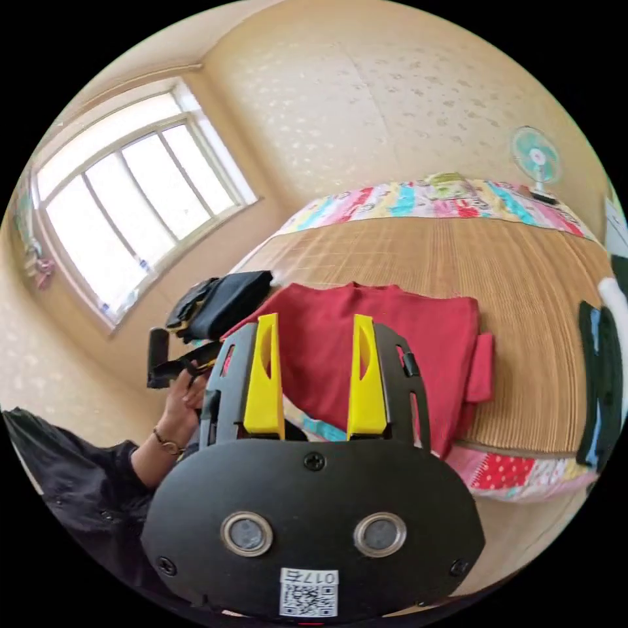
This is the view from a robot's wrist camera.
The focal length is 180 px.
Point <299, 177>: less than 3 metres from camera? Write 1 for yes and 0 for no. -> 1
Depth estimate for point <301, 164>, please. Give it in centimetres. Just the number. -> 142.5
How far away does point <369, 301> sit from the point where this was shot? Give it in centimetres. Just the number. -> 43.1
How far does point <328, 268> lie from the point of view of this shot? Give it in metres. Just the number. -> 0.672
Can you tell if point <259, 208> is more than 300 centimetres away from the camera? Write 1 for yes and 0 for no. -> 0
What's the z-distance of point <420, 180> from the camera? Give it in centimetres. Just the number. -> 103.8
